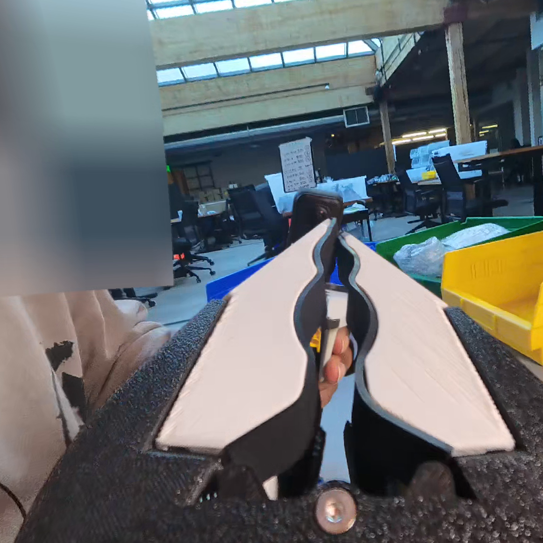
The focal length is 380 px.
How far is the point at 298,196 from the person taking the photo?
332 millimetres

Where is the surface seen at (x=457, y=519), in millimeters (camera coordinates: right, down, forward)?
(25, 34, 47)

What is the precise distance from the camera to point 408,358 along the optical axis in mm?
76

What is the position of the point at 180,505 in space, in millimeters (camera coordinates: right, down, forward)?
(-12, 35, 59)

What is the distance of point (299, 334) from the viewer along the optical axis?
3.46 inches

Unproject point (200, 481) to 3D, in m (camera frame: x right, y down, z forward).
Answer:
(-0.010, 0.033, 0.062)

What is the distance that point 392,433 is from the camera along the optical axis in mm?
66

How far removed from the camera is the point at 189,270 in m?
5.203

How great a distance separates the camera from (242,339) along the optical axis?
87 mm

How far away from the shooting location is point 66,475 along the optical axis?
0.219 feet

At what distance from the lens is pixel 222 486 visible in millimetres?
61

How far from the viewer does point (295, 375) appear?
0.076m
